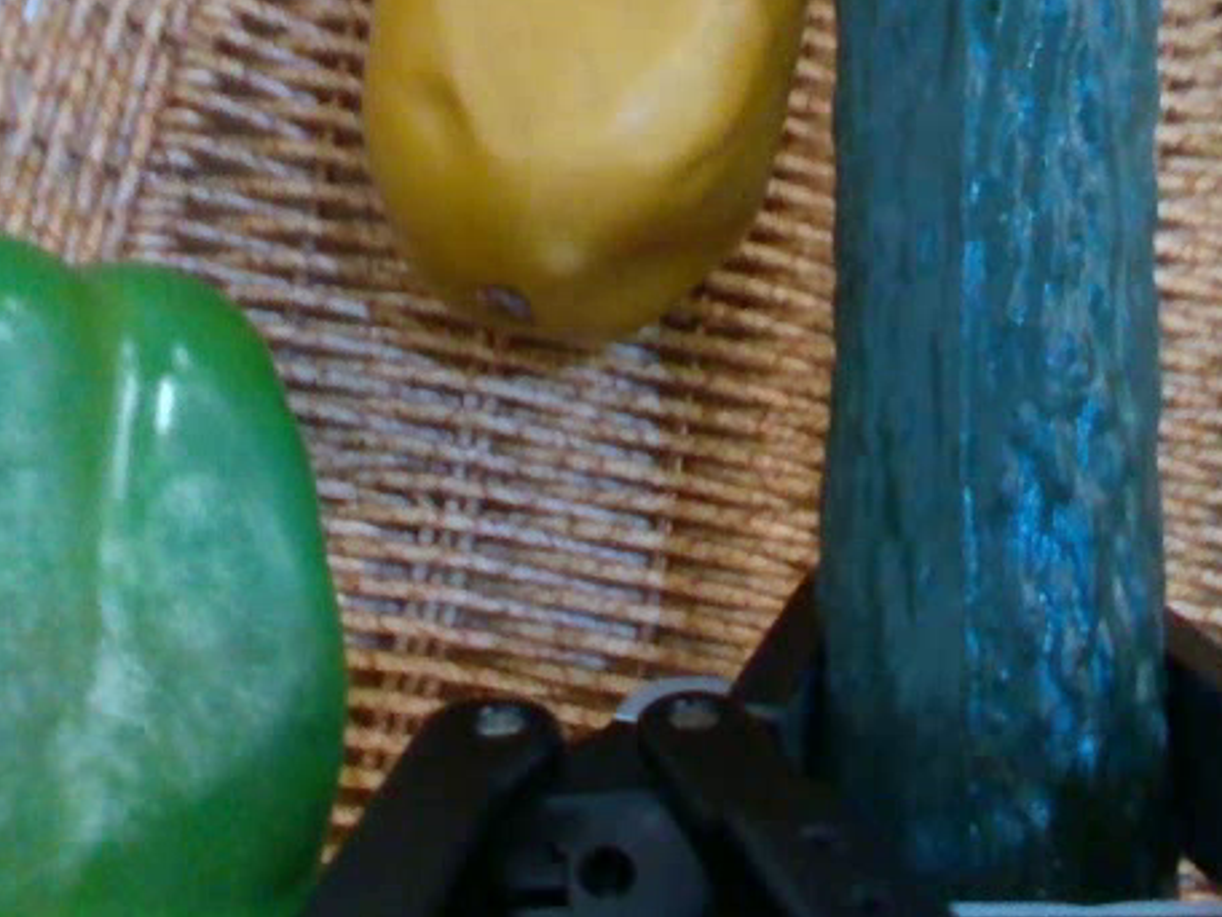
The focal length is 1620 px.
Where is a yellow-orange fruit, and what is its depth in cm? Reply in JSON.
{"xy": [582, 22], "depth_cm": 18.4}
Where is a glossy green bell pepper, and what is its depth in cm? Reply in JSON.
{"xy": [46, 612], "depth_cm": 15.6}
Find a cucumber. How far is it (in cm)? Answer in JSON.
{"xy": [995, 293], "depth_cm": 14.9}
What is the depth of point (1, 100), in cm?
22.9
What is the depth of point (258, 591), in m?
0.169
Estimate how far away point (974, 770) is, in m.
0.144
